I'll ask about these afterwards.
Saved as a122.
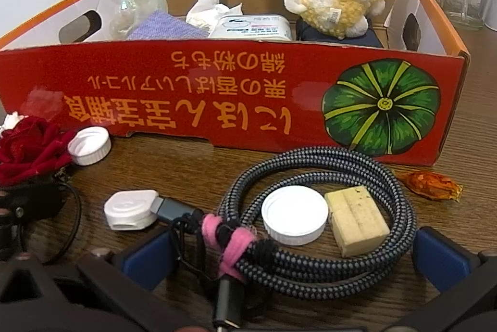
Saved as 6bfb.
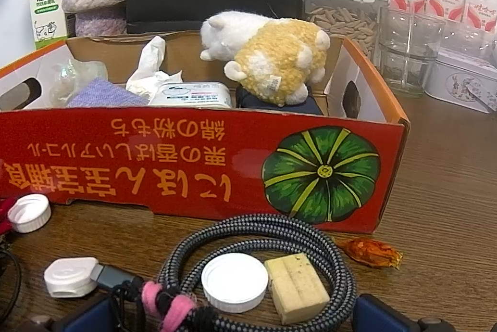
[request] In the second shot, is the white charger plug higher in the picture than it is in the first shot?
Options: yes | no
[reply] no
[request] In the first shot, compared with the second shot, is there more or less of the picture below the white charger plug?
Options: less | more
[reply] more
